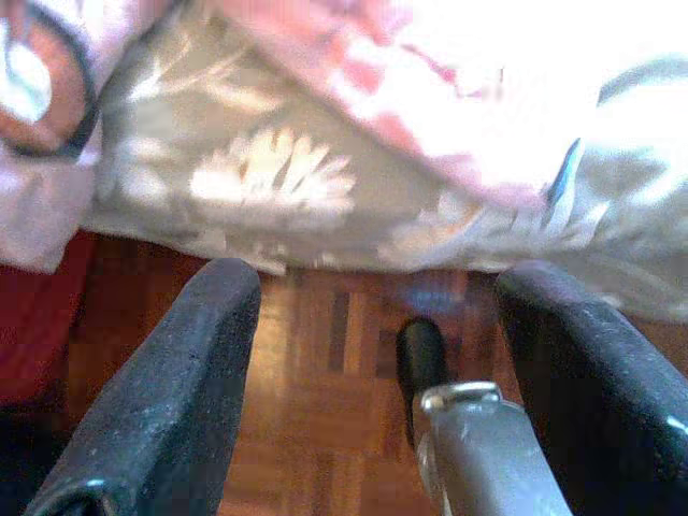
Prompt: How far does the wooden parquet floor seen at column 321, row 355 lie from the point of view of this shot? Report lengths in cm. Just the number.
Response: 67.6

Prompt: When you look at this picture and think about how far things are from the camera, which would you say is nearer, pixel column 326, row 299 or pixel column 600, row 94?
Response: pixel column 600, row 94

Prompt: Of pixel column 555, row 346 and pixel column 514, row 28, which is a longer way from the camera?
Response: pixel column 514, row 28

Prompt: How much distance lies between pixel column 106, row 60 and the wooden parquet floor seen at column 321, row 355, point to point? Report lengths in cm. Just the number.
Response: 53.5

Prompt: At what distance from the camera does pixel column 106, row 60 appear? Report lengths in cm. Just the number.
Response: 20.8

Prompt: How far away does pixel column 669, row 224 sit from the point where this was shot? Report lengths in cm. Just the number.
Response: 26.5

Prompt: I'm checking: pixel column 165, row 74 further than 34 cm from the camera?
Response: No.

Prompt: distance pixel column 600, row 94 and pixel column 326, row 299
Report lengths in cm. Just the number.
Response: 50.6

